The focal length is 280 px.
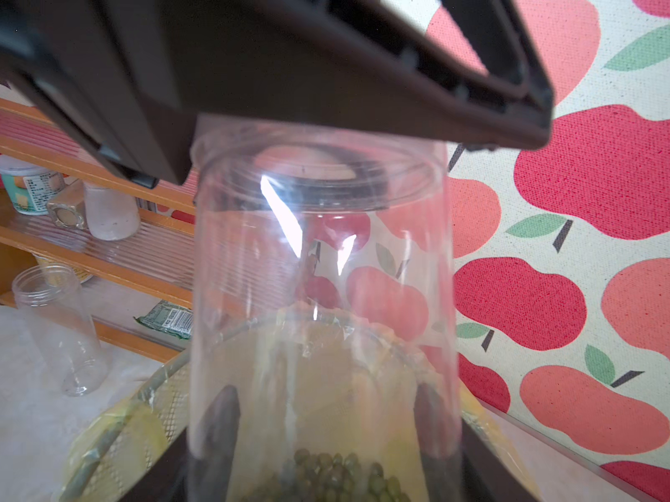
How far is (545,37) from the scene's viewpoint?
0.338 m

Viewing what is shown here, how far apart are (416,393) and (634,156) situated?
0.468m

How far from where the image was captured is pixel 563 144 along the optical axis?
37.0 centimetres

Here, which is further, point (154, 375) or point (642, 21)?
point (642, 21)

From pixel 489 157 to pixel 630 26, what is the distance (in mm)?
173

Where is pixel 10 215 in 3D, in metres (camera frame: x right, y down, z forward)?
(-0.477, -0.048, 0.389)

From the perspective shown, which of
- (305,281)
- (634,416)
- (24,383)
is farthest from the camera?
(634,416)

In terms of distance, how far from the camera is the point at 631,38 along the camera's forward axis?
12.34 inches

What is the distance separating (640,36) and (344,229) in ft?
1.518

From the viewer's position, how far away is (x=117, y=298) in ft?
1.631

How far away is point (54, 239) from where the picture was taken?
1.238 feet

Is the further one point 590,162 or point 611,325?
point 611,325

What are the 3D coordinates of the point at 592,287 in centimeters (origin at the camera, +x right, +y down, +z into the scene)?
(36.8, 4.8, 42.1)

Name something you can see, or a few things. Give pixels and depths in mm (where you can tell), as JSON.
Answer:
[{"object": "open empty jar", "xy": [58, 325], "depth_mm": 327}, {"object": "clear jar", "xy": [324, 283]}]

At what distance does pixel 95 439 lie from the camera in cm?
14.0

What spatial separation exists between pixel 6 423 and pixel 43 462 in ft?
0.248

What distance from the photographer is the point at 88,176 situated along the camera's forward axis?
0.276 meters

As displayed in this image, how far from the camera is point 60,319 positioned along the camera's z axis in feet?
1.066
